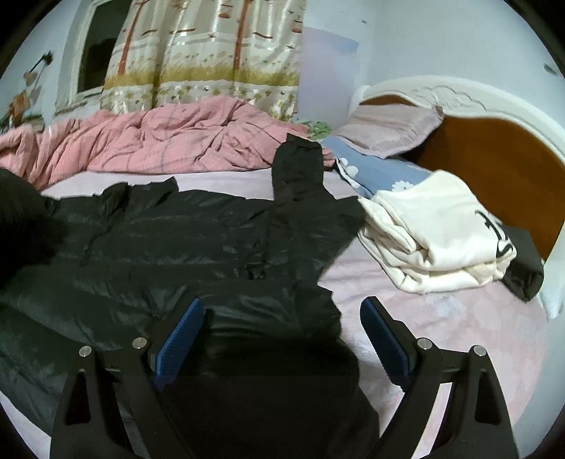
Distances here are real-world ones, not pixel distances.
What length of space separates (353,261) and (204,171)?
418mm

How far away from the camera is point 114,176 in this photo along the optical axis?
18.08 inches

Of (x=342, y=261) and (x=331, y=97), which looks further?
(x=331, y=97)

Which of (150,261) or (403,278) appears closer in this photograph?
(150,261)

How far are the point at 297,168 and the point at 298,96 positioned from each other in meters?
0.978

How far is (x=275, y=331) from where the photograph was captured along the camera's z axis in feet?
0.427

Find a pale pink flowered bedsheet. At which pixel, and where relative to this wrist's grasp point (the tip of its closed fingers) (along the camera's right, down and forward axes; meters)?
(459,318), offset (0.224, 0.065, 0.063)

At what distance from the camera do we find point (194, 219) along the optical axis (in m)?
0.285

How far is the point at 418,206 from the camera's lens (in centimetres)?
30.2

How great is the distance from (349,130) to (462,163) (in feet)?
1.584

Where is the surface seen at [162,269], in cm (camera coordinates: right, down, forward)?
(-11.6, 3.1, 18.7)

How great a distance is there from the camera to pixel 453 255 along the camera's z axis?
210 mm

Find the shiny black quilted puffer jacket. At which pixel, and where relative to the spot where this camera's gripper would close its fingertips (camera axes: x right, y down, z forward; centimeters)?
(184, 247), offset (-11.2, -2.6, 9.9)

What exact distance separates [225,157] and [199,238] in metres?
0.367

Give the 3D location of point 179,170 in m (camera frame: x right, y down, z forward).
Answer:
(-0.260, -0.171, 0.486)

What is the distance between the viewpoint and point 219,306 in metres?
0.133

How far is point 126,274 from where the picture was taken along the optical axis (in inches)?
6.59

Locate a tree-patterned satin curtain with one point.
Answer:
(212,53)

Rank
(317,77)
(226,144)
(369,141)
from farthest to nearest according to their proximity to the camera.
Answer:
(317,77)
(369,141)
(226,144)

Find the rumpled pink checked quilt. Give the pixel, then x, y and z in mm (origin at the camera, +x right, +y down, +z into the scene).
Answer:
(159,141), at (-396, -311, 570)

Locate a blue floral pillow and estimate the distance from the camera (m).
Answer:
(381, 170), 0.534 m

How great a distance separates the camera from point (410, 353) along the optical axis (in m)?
0.062
